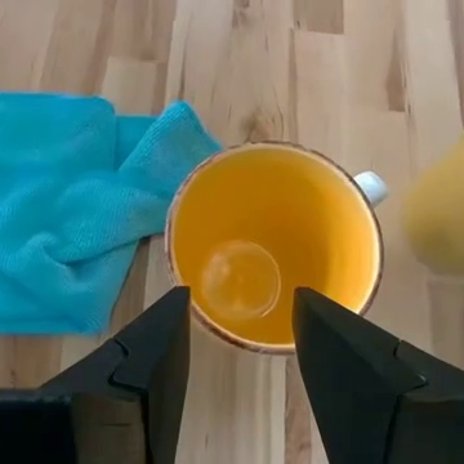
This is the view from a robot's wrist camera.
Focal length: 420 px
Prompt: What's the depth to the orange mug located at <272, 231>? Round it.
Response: In camera coordinates, the orange mug located at <272, 231> has a depth of 21 cm.

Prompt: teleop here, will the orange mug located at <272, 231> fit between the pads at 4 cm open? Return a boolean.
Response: False

